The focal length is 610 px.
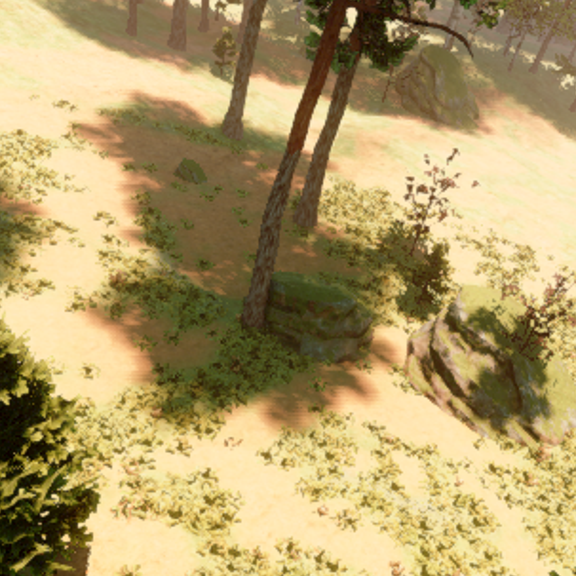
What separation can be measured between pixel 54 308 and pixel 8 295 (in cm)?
160

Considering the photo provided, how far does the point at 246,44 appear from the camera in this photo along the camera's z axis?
36634 millimetres

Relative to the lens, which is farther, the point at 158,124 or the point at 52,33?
the point at 52,33

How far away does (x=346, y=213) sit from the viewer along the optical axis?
35.9m

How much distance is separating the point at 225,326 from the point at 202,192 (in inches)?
409

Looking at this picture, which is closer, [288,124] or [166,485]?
[166,485]

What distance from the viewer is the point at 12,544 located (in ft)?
35.3

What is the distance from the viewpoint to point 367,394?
949 inches

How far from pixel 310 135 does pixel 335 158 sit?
3.75 m

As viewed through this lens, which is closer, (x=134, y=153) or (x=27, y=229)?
(x=27, y=229)

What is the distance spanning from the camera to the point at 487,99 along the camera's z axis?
58.8 m

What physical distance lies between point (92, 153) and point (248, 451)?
2015cm

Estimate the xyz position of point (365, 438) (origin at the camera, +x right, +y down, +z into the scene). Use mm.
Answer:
(2946, 5587, 21996)

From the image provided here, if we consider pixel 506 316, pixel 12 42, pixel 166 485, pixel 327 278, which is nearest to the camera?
pixel 166 485

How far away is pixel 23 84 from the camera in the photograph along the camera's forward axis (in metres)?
36.7

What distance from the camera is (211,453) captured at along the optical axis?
65.2 feet

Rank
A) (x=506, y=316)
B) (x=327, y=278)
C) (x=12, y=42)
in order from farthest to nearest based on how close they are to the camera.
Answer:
(x=12, y=42) > (x=327, y=278) > (x=506, y=316)

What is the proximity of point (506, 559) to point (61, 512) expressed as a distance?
543 inches

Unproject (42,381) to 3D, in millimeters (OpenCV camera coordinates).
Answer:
(-4534, 1782, 11668)

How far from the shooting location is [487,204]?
41.2 meters

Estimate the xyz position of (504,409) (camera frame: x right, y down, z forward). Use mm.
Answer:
(8799, 4946, 23685)

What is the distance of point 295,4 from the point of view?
225 ft

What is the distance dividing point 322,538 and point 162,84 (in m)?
33.9
